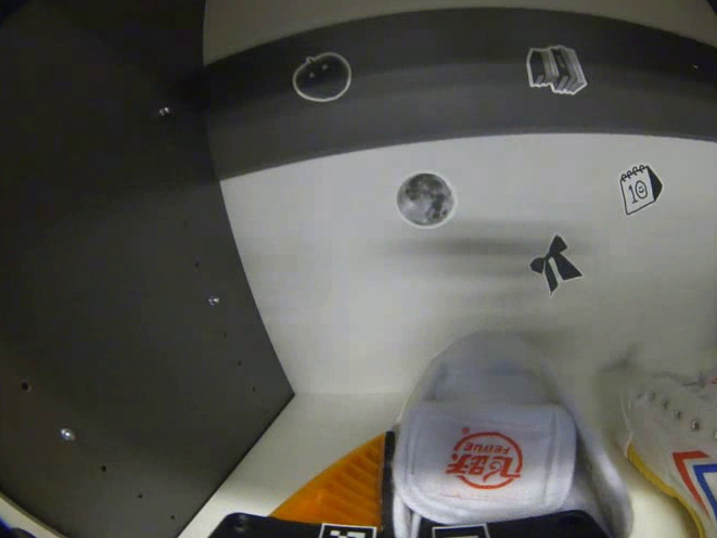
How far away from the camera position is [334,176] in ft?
0.544

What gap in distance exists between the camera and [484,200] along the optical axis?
0.156 meters

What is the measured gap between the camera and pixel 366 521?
7.3cm

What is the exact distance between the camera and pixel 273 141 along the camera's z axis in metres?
0.163

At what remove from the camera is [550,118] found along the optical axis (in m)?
0.131

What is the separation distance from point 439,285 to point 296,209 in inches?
3.45

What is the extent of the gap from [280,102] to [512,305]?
173mm

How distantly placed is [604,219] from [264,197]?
179 mm

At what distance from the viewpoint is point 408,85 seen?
140 millimetres

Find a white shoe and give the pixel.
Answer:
(483, 433)

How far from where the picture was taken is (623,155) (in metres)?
0.128

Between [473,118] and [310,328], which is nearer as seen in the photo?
[473,118]

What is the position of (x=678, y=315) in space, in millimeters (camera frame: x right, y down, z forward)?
(206, 32, 152)

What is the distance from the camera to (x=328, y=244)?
181 millimetres

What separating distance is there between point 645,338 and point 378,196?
0.649ft

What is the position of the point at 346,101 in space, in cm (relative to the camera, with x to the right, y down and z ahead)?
(-0.9, -9.1, 14.9)

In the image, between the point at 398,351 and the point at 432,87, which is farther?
the point at 398,351
